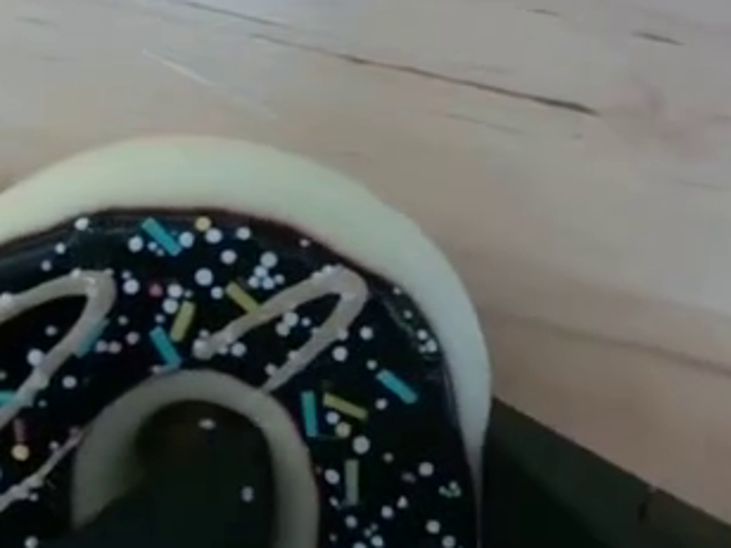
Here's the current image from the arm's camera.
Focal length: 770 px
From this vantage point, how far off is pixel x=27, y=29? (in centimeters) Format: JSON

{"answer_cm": 10.4}

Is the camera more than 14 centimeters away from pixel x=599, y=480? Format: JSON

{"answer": false}

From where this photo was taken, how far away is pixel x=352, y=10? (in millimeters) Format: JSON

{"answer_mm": 108}

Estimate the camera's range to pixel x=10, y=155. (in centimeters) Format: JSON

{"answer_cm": 10.7}

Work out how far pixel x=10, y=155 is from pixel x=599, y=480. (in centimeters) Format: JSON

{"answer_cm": 8.8}

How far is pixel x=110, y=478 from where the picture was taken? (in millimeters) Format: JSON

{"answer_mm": 85}

